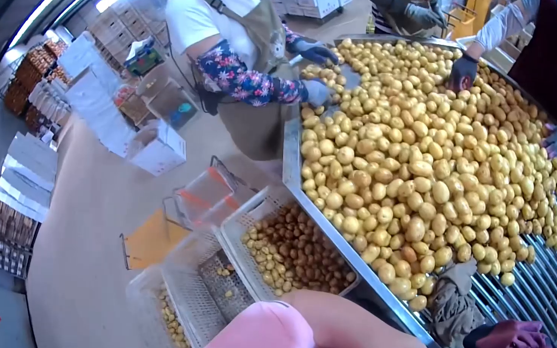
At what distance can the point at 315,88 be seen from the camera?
27.79 inches

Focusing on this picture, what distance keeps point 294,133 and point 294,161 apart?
0.110 metres

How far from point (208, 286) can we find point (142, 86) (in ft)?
6.356

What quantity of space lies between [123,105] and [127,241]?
164.7 cm

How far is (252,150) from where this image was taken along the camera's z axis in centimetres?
96.7

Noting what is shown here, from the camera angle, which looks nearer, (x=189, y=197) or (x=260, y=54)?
(x=260, y=54)

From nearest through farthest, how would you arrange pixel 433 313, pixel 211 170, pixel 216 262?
pixel 433 313, pixel 211 170, pixel 216 262

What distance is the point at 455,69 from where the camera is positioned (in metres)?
0.536

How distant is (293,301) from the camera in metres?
0.265

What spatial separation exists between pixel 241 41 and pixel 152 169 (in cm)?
184.5

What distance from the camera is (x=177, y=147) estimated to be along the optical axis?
1.940 metres

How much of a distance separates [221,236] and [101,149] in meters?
2.263

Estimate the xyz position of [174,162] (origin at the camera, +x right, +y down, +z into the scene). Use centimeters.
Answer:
(-97.1, -11.0, 201.6)

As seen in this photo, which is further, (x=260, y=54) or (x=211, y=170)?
(x=211, y=170)

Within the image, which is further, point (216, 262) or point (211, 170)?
point (216, 262)

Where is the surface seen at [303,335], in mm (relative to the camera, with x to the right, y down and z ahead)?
(25, 180, 215)

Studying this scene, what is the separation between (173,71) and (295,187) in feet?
6.882

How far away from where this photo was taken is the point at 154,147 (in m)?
1.766

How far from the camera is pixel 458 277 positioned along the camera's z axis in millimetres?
348

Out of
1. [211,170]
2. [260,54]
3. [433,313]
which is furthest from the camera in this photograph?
[211,170]

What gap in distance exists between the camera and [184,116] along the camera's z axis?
213.5 centimetres

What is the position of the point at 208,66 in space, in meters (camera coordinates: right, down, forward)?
(-0.181, -0.272, 0.531)

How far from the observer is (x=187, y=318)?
80.8 cm
